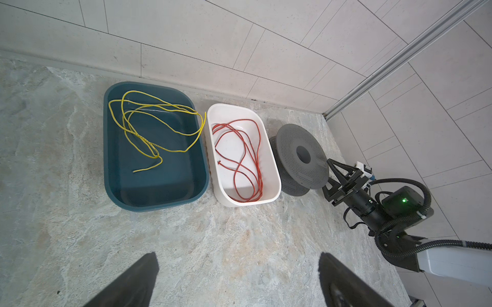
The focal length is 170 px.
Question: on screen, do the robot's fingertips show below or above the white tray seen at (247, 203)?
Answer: Below.

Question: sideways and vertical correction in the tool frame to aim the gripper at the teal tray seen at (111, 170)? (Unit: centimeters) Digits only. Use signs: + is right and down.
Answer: -20.4, 4.8

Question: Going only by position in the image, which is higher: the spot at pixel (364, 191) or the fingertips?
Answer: The spot at pixel (364, 191).

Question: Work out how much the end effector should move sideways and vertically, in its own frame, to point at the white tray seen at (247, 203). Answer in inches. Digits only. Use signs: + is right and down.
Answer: 1.0, 5.7

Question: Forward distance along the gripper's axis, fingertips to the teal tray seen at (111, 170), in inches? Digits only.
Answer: 7.5

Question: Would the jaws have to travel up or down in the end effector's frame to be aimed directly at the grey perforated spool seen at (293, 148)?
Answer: down

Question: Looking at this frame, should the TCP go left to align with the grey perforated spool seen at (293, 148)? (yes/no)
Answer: No.

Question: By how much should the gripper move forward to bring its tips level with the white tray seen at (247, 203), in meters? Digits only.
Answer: 0.224

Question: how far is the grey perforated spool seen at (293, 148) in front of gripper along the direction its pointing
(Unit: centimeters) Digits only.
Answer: 38.4

